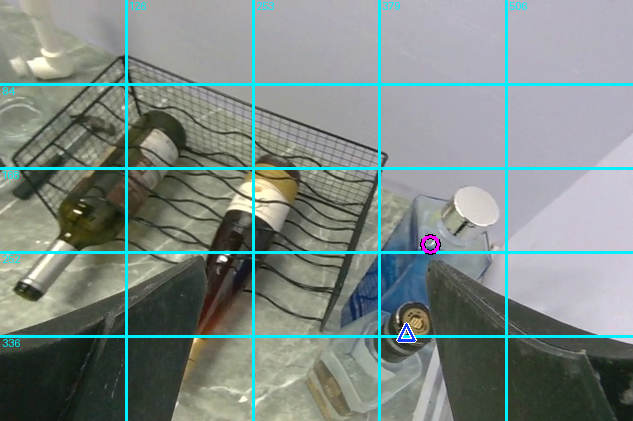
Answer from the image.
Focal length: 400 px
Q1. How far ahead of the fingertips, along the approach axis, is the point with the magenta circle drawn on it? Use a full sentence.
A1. The remaining forward travel before the fingers are even with the point with the magenta circle drawn on it is 0.094 m.

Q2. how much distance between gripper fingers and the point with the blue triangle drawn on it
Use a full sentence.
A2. The separation between the fingertips and the point with the blue triangle drawn on it measures 0.128 m.

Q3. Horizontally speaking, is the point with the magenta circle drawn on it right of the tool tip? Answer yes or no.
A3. Yes

